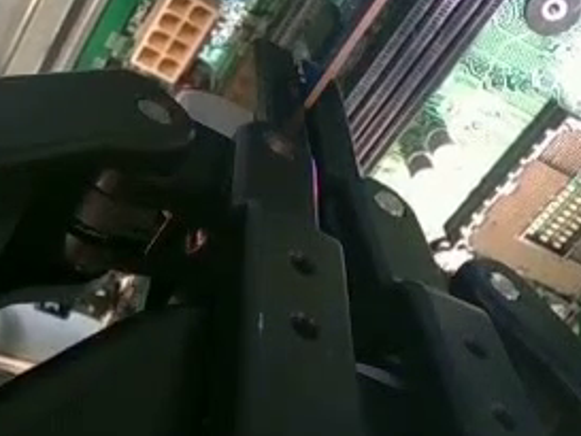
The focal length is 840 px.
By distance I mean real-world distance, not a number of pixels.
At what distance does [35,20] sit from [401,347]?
12.1 centimetres

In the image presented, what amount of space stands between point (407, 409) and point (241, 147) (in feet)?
0.157

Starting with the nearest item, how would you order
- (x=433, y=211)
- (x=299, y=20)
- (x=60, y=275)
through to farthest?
(x=60, y=275) < (x=299, y=20) < (x=433, y=211)

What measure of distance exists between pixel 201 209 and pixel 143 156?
1.2 cm

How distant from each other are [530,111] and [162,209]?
107 mm

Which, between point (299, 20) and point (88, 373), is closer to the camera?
point (88, 373)

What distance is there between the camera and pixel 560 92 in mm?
185

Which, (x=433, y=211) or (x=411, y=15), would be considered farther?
(x=433, y=211)

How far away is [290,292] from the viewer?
0.087 meters

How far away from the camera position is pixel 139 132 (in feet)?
0.349

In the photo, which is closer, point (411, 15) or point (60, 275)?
point (60, 275)

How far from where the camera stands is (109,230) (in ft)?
0.350

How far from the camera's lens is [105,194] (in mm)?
103

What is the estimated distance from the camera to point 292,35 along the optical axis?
0.166 meters

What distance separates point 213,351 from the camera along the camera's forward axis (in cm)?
8.3

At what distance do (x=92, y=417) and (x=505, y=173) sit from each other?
0.143 m

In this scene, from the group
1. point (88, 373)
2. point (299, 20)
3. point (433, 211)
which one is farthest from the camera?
point (433, 211)

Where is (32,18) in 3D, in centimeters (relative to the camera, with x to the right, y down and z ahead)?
(-5.6, -4.4, 17.8)

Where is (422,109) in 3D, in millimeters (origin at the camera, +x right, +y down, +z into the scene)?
(29, -24, 185)

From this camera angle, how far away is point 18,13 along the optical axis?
17.8 centimetres

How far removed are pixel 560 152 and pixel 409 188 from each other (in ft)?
0.114

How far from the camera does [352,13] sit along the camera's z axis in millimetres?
165

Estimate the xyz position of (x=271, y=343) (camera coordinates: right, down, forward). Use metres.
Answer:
(-0.002, 0.011, 0.078)
